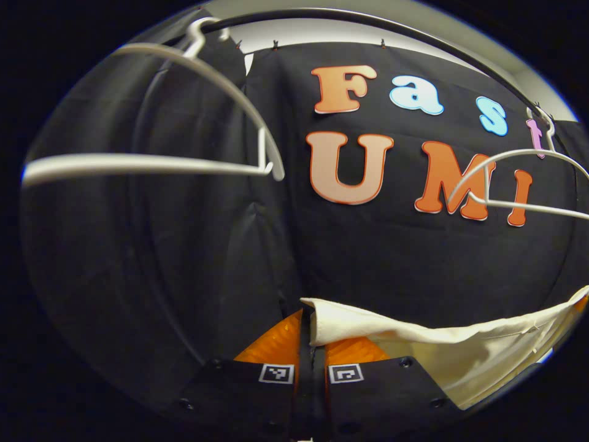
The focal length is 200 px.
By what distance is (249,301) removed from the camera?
0.79 m

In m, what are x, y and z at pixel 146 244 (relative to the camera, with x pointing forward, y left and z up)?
(0.419, 0.403, -0.067)

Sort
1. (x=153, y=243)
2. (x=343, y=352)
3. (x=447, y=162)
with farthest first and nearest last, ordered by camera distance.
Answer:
(x=447, y=162), (x=153, y=243), (x=343, y=352)

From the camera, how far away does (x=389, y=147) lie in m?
0.59

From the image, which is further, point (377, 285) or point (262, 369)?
point (377, 285)

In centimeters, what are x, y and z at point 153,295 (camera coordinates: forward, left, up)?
(42.2, 41.6, -23.9)

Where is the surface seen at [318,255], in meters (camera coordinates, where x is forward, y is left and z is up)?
(0.861, -0.105, -0.173)

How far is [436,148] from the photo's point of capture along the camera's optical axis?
1.737ft

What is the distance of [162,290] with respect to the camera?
453mm

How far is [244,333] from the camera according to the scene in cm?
74.2

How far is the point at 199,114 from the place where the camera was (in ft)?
1.60

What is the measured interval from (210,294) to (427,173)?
0.95 meters

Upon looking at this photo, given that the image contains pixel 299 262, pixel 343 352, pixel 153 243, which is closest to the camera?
pixel 343 352

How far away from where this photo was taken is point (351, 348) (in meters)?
0.09

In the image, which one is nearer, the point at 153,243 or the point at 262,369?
the point at 262,369

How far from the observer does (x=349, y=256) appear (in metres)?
0.80

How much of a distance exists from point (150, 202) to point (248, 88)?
0.68 metres

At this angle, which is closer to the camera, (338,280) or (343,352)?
(343,352)

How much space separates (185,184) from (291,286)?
2.435 feet

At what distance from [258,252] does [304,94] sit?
787 mm

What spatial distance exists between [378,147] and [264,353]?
707 millimetres

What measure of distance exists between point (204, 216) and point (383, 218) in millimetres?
658

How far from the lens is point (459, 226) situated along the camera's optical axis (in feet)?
1.97
